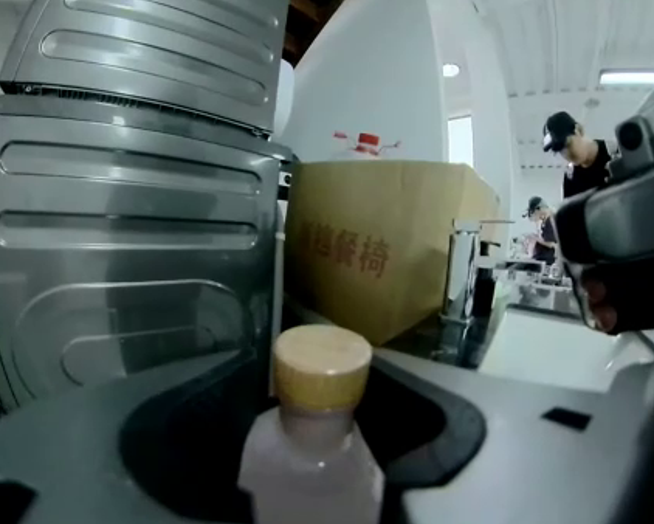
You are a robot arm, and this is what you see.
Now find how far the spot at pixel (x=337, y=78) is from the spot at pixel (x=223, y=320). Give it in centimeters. About 154.9 cm.
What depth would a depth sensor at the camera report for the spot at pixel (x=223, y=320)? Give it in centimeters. About 38.5 cm.
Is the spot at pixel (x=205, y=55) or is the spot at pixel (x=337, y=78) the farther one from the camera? The spot at pixel (x=337, y=78).
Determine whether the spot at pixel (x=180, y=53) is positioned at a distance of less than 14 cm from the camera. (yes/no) No.
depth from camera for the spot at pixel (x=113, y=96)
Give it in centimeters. About 19.7 cm.
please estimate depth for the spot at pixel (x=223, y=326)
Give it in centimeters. About 38.6 cm.
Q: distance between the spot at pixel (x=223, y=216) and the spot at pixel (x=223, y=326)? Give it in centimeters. About 19.3 cm.
